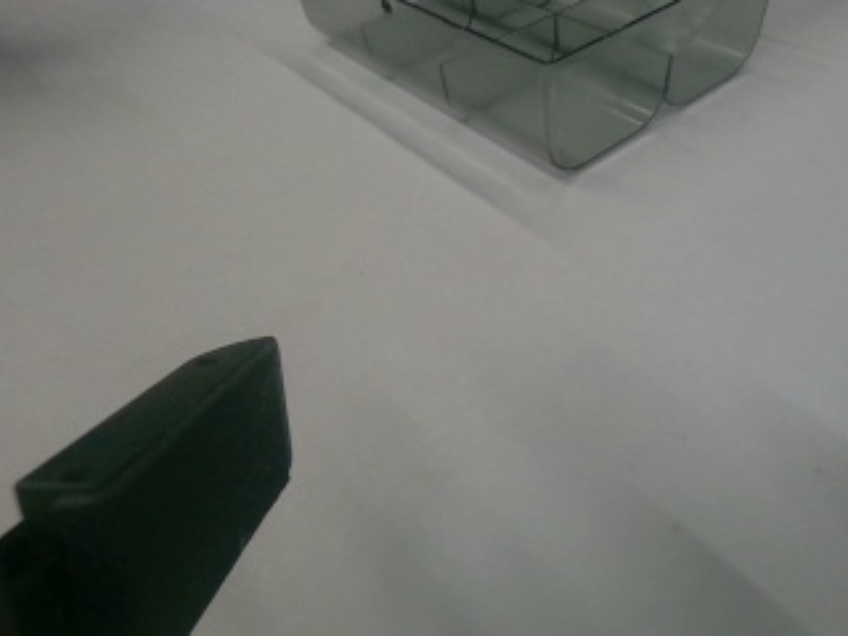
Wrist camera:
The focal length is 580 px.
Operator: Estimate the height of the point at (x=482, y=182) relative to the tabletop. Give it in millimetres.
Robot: About 0 mm
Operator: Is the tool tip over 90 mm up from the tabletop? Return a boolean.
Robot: False
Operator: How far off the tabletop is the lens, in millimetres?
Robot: About 125 mm
